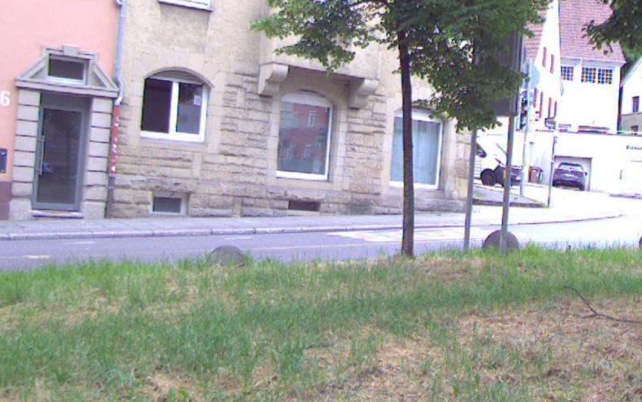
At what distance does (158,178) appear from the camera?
18247 mm

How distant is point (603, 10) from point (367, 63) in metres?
13.2

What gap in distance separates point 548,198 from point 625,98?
182 feet

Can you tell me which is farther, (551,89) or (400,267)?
(551,89)

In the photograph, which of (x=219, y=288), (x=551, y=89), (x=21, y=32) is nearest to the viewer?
(x=219, y=288)

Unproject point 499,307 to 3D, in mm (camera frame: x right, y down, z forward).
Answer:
(1381, 786, 6236)

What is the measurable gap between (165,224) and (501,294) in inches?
404

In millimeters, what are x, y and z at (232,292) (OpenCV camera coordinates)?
(-717, 706, 6576)

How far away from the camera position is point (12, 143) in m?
16.7

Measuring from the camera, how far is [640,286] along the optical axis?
23.5ft

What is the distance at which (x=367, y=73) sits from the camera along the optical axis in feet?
65.2

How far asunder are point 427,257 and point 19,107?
11.1 m

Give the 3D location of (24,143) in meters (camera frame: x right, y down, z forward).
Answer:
(-6.16, -1.15, 16.83)

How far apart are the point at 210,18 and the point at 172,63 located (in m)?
1.33

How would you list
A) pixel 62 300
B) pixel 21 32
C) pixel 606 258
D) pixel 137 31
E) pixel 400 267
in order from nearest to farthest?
pixel 62 300
pixel 400 267
pixel 606 258
pixel 21 32
pixel 137 31

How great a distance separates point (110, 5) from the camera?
17520mm

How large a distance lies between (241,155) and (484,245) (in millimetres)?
9891

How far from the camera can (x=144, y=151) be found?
18.1 meters

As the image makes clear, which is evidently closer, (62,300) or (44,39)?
(62,300)

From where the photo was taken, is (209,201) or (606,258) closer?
(606,258)

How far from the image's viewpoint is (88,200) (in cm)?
1751

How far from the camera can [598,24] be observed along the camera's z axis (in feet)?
22.5

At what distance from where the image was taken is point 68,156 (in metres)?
17.7
